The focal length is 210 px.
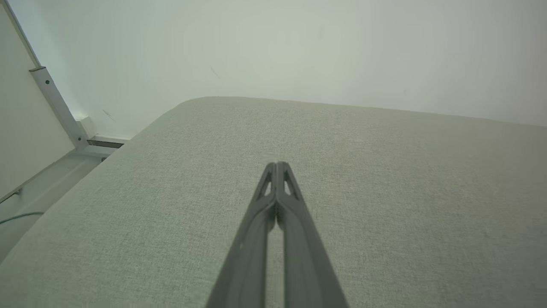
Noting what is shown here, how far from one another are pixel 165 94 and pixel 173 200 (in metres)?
0.613

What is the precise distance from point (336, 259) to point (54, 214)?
0.327 meters

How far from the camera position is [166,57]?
646 mm

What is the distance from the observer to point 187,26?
587mm

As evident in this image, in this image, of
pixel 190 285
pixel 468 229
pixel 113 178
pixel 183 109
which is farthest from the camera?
pixel 183 109

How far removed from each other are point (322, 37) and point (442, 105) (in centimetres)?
41.3

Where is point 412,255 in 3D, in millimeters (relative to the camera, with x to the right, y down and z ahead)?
(135, 90, 196)

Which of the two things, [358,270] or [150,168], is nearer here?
[358,270]

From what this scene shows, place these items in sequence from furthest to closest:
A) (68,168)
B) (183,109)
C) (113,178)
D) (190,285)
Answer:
1. (68,168)
2. (183,109)
3. (113,178)
4. (190,285)

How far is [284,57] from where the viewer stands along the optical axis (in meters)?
0.596

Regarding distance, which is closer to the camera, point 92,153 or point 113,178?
point 113,178

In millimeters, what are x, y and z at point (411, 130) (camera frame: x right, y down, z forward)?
(246, -57, 365)

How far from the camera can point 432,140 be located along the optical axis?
339 millimetres

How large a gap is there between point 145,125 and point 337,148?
2.551ft

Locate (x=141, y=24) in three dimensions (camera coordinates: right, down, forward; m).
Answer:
(-0.394, -0.414, 0.601)

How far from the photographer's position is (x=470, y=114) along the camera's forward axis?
607 mm

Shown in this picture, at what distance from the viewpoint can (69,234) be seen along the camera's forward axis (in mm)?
214

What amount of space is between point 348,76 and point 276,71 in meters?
0.211

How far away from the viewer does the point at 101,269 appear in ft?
0.611

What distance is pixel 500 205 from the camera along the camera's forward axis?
0.773ft

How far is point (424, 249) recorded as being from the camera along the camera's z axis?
0.200 meters

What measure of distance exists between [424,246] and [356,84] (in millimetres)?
526

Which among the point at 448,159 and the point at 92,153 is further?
the point at 92,153
